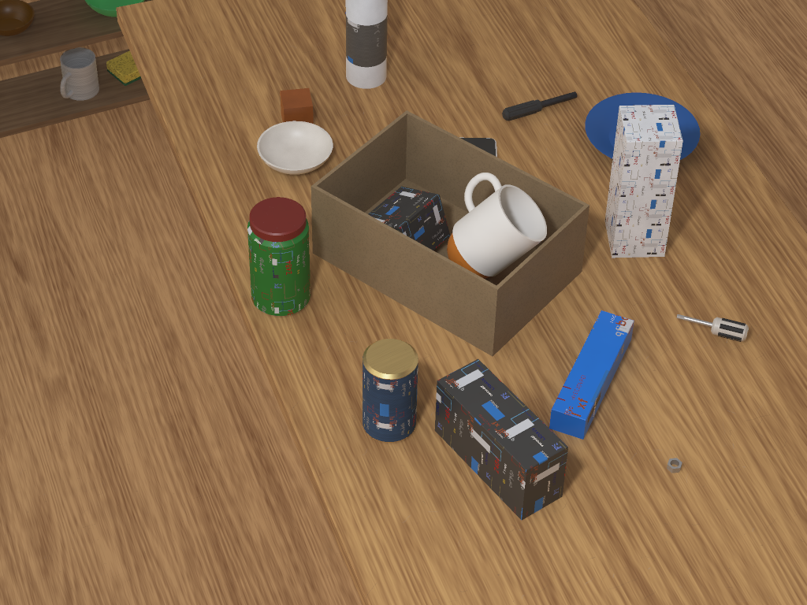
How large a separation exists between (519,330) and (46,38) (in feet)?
5.926

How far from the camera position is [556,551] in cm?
219.9

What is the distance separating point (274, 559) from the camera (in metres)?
3.227

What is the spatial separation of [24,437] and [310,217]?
3.441 feet

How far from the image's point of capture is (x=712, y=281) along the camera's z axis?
2518mm

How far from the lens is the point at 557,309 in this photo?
2477 mm

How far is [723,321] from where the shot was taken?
2.433 m

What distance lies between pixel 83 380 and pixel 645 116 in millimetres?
1451

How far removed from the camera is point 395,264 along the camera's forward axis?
2.437 metres

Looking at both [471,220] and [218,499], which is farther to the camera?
[218,499]

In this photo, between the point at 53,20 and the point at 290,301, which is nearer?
the point at 290,301

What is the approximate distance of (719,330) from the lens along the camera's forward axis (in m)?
2.432

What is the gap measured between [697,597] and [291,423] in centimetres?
53.9

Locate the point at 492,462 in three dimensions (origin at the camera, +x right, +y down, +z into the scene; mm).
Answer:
(104, 187, 2228)

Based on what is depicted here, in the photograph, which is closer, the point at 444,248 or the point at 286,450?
the point at 444,248

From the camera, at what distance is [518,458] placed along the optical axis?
7.138ft

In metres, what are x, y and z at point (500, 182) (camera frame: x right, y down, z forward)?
(0.129, -0.160, 2.522)
